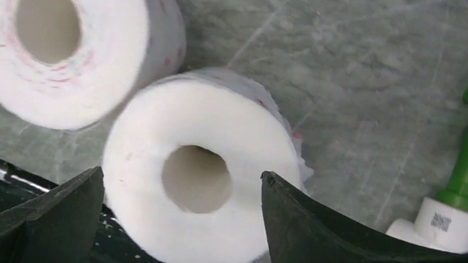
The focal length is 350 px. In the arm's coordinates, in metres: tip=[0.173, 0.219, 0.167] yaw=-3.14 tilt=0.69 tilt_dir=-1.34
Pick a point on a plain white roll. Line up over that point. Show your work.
Plain white roll: pixel (71, 27)
Going straight down, the gripper lands at: (196, 151)
Gap right in the image ≈ -0.068 m
Gap up in the image ≈ 0.065 m
Image right, in the arm's axes = (cos(yaw), sin(yaw)) = (cos(-3.14), sin(-3.14)) = (-1.000, -0.002)
Image up, in the arm's axes = (-sin(yaw), cos(yaw)) = (0.002, -1.000)
Move = gap right × image right + gap up × image up = -0.068 × (-1.000, -0.002) + 0.065 × (0.002, -1.000) = (0.068, -0.065) m
Goal = tip + move = (0.173, 0.219) + (0.068, -0.065) = (0.241, 0.154) m
Length of the move = √(0.068² + (-0.065)²) = 0.094 m
Lined up already (within 0.02 m)? 0.094 ≥ 0.02, so no
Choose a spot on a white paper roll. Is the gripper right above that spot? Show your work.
White paper roll: pixel (202, 135)
Going straight down, the gripper lands at: (196, 151)
Gap right in the image ≈ 0.003 m
Gap up in the image ≈ 0.009 m
Image right, in the arm's axes = (cos(yaw), sin(yaw)) = (cos(-3.14), sin(-3.14)) = (-1.000, -0.002)
Image up, in the arm's axes = (-sin(yaw), cos(yaw)) = (0.002, -1.000)
Move = gap right × image right + gap up × image up = 0.003 × (-1.000, -0.002) + 0.009 × (0.002, -1.000) = (-0.003, -0.009) m
Goal = tip + move = (0.173, 0.219) + (-0.003, -0.009) = (0.170, 0.210) m
Length of the move = √((-0.003)² + (-0.009)²) = 0.009 m
Lined up (within 0.02 m)? 0.009 < 0.02, so yes
